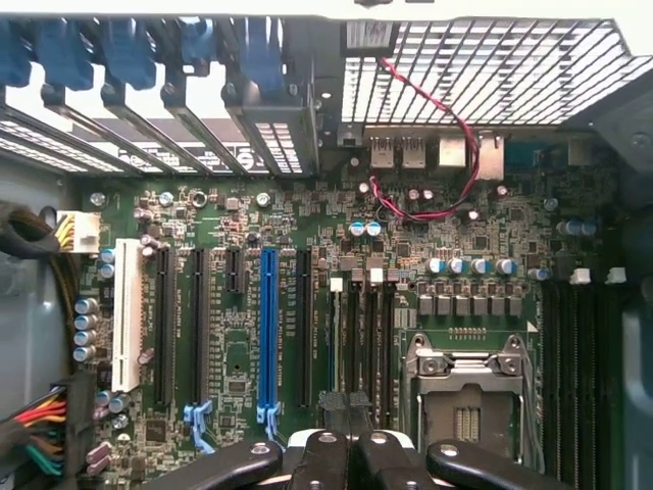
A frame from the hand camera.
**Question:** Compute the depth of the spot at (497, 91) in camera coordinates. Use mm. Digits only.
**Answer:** 165

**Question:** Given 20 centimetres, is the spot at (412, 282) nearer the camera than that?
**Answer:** no

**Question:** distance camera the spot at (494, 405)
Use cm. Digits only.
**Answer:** 23.3

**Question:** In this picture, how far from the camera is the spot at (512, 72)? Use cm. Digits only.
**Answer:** 14.8

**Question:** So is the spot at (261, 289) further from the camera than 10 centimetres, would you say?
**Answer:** yes

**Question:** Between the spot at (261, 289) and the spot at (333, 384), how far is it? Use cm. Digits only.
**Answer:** 7.0

